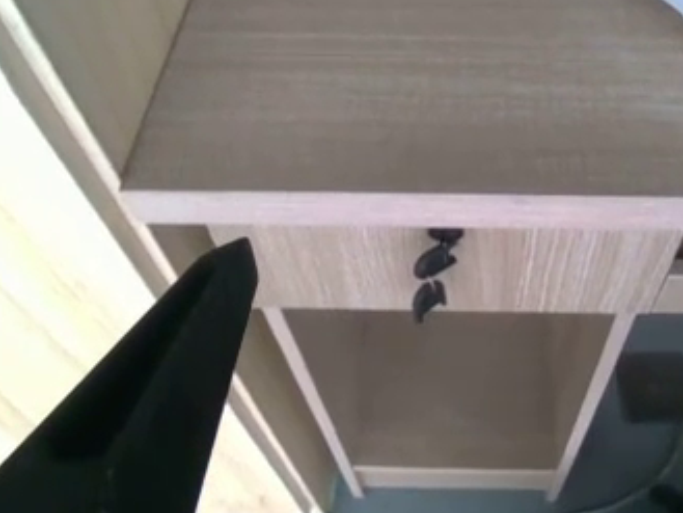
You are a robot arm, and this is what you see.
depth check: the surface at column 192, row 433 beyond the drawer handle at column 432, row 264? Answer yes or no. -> no
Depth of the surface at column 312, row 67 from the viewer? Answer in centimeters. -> It's roughly 40cm from the lens.
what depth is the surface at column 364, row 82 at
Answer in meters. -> It's roughly 0.39m from the lens.
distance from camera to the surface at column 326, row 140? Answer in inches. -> About 15in from the camera.
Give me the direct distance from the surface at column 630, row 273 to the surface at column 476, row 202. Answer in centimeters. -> My estimate is 13cm.
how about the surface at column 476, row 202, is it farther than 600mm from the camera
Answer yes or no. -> no
